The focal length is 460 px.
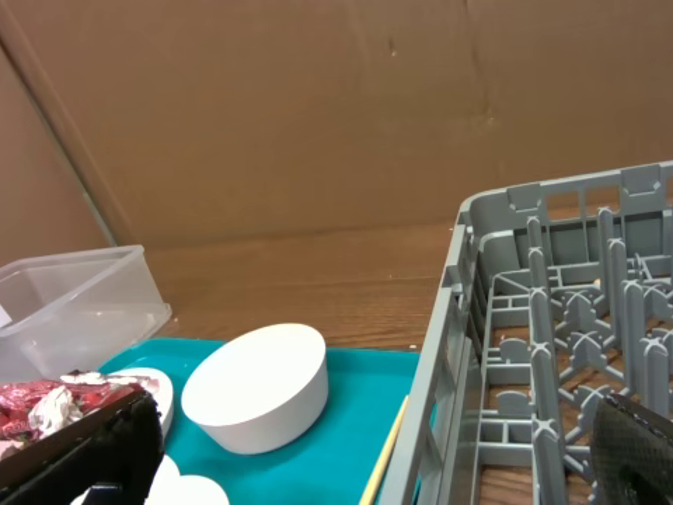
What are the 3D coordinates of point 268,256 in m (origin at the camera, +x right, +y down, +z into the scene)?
(-0.107, 0.006, 0.742)

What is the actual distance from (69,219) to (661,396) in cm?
114.1

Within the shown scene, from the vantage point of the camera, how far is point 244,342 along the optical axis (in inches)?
16.59

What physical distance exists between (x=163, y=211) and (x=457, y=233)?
2.390ft

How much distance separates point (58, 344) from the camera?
1.666 ft

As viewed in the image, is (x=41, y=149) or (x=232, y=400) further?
(x=41, y=149)

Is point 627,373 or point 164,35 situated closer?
point 627,373

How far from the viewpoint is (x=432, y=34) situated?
21.12 inches

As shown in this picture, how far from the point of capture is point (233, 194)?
2.689 ft

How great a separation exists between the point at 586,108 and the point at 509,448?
40.8 centimetres

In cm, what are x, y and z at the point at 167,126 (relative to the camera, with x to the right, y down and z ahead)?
(-29.2, -21.9, 81.7)

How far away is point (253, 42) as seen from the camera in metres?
0.658

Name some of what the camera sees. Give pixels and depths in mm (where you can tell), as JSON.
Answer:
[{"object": "grey rack", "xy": [633, 323], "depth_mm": 253}, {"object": "chopstick", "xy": [387, 449]}, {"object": "tub", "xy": [28, 309]}]

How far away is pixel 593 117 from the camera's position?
498mm

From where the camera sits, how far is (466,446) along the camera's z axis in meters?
0.252

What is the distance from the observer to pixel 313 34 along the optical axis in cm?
60.7

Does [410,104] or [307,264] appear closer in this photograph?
[410,104]

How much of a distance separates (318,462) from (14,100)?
101.2 centimetres
